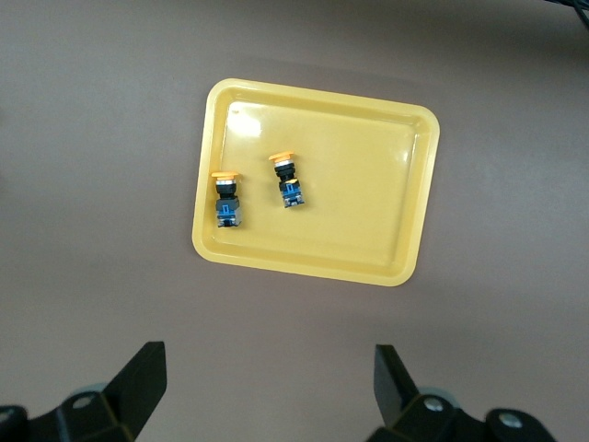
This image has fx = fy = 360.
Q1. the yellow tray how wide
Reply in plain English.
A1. The yellow tray is roughly 33.5 centimeters across.

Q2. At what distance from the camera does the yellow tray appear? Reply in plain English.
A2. The distance from the camera to the yellow tray is 53.7 centimeters.

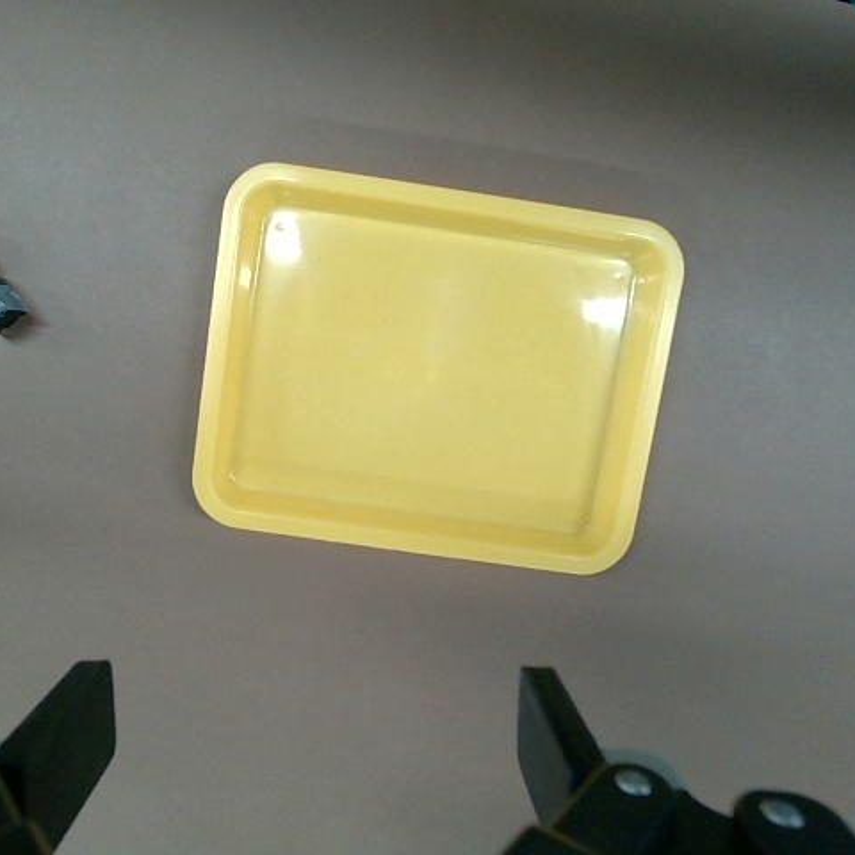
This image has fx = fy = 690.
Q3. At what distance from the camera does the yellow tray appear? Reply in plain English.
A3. The distance from the camera to the yellow tray is 52.9 centimeters.

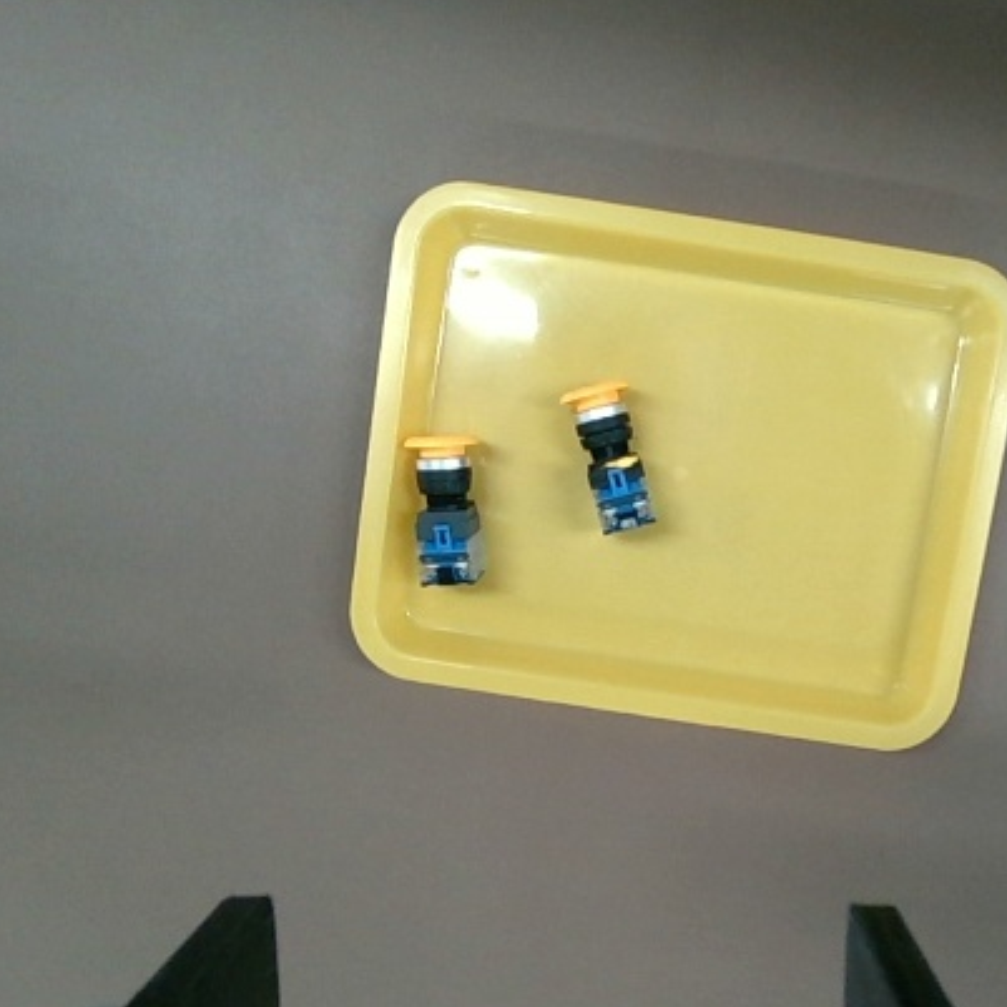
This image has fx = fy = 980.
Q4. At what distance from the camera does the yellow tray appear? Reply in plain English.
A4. The distance from the camera to the yellow tray is 54.0 centimeters.

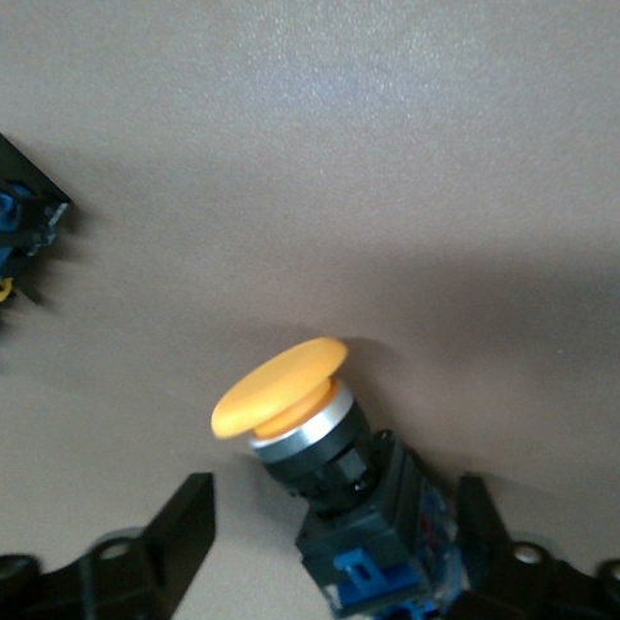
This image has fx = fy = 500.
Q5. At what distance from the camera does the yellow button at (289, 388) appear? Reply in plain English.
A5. The distance from the camera to the yellow button at (289, 388) is 11.6 centimeters.

